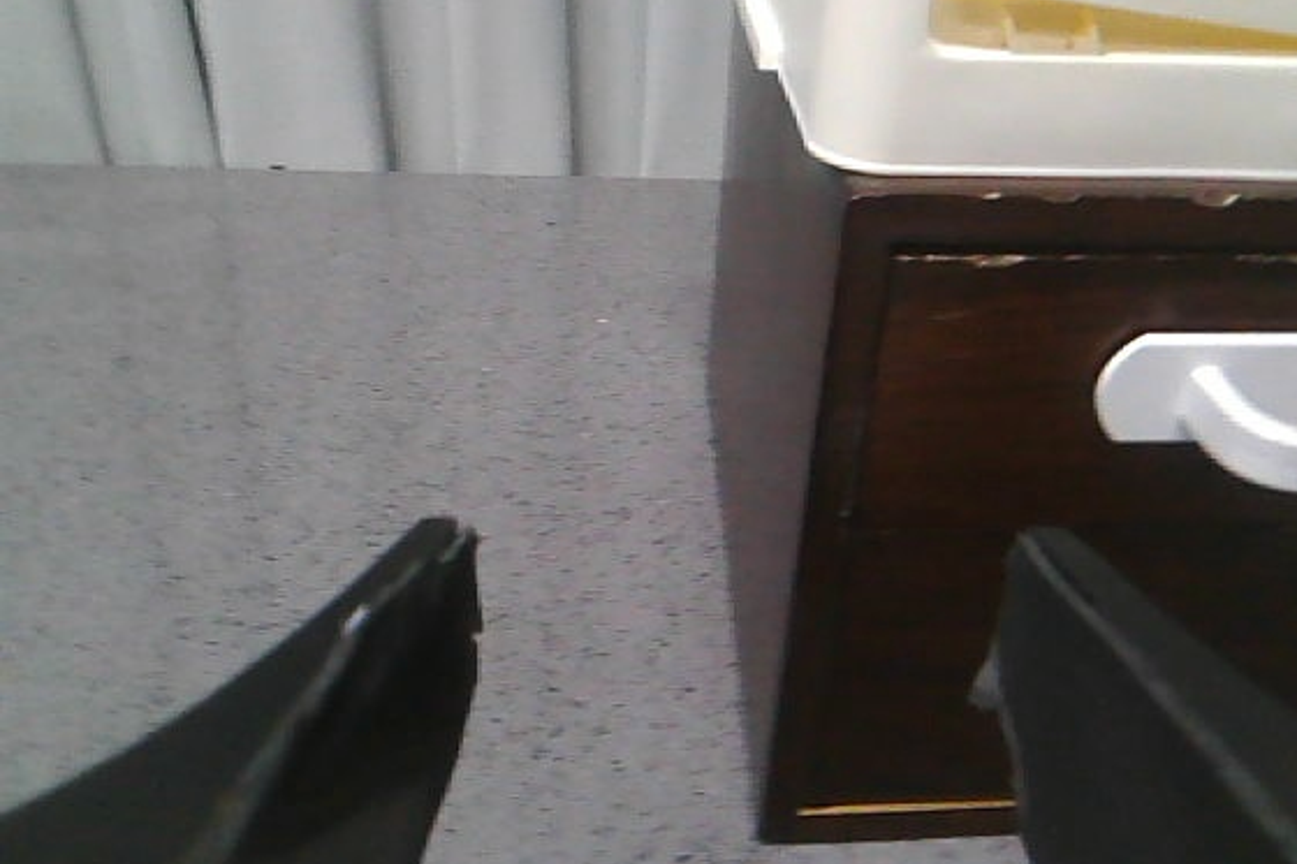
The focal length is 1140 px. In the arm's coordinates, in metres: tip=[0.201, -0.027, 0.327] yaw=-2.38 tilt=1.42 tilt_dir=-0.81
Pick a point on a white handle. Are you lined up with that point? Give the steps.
White handle: at (1293, 411)
Spot straight below the gripper: below the image
Offset right in the image ~ 0.137 m
Offset up in the image ~ 0.141 m
Image right, in the arm's axes = (cos(yaw), sin(yaw)) = (cos(-2.38), sin(-2.38)) = (-0.724, -0.690)
Image up, in the arm's axes = (-sin(yaw), cos(yaw)) = (0.690, -0.724)
Move = offset right * image right + offset up * image up = 0.137 * (-0.724, -0.690) + 0.141 * (0.690, -0.724) = (-0.002, -0.197) m
Goal = tip + move = (0.201, -0.027) + (-0.002, -0.197) = (0.199, -0.224) m
Length of the move = sqrt((-0.002)**2 + (-0.197)**2) = 0.197 m
Lined up (within 0.02 m)? 0.197 >= 0.02, so no
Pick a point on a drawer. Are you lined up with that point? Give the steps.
Drawer: at (997, 341)
Spot straight below the gripper: below the image
Offset right in the image ~ 0.064 m
Offset up in the image ~ 0.142 m
Image right, in the arm's axes = (cos(yaw), sin(yaw)) = (cos(-2.38), sin(-2.38)) = (-0.724, -0.690)
Image up, in the arm's axes = (-sin(yaw), cos(yaw)) = (0.690, -0.724)
Move = offset right * image right + offset up * image up = 0.064 * (-0.724, -0.690) + 0.142 * (0.690, -0.724) = (0.052, -0.147) m
Goal = tip + move = (0.201, -0.027) + (0.052, -0.147) = (0.253, -0.174) m
Length of the move = sqrt(0.052**2 + (-0.147)**2) = 0.156 m
Lined up (within 0.02 m)? 0.156 >= 0.02, so no
